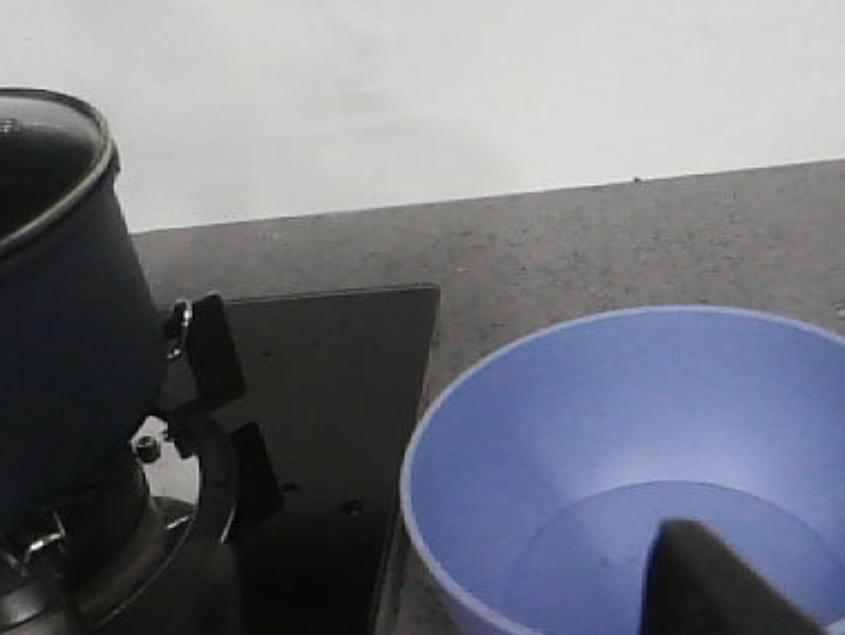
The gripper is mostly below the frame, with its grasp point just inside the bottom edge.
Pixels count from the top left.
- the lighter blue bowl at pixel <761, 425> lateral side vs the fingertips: right
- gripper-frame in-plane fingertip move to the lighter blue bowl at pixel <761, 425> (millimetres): right: 107 and down: 92
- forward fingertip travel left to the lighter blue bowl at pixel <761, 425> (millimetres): 226
